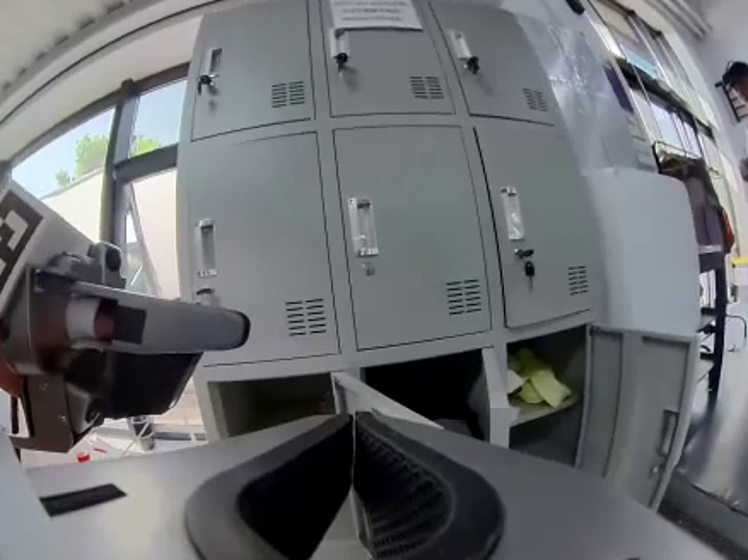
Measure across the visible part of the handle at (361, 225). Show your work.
Actual span ≈ 11.3 cm
Edges: (358, 196), (366, 257)
Apparent span = √((366 − 358)² + (257 − 196)²) = 62 px
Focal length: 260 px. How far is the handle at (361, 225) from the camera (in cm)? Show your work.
Depth = focal length × actual span ÷ apparent span = 260 × 11.3 ÷ 62 = 47.4 cm
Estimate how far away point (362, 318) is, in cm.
45.0
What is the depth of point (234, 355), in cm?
43.4
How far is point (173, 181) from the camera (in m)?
1.20
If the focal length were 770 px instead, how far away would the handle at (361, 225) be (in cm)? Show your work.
Depth = focal length × actual span ÷ apparent span = 770 × 11.3 ÷ 62 = 140.3 cm
